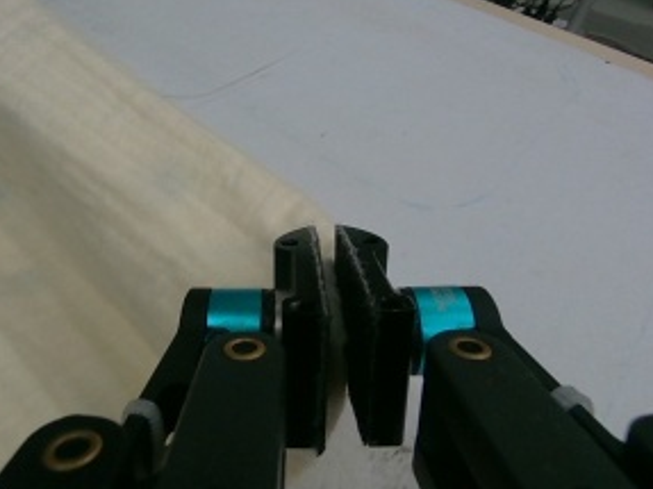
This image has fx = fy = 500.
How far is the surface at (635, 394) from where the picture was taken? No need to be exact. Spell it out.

Seven inches

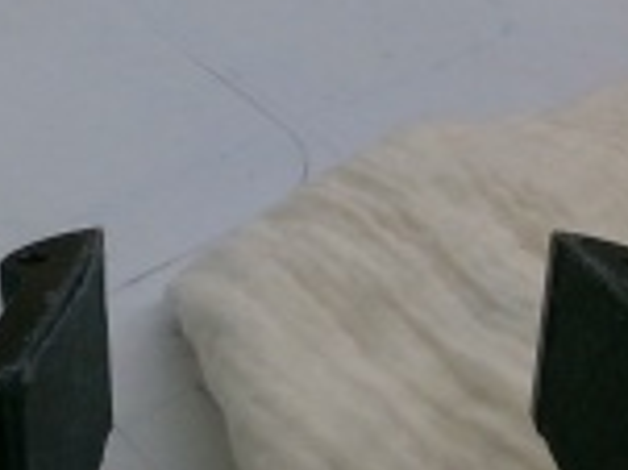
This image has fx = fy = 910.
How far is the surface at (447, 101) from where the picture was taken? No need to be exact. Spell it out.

Twelve inches

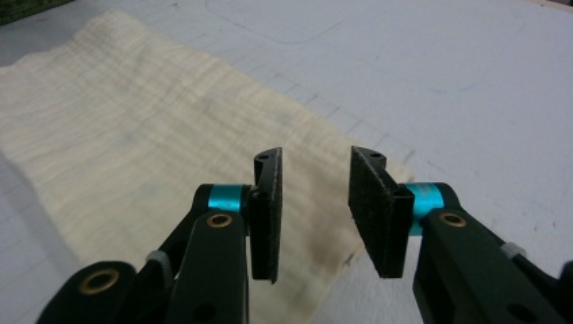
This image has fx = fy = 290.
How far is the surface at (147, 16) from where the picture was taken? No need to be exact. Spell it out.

Twelve inches

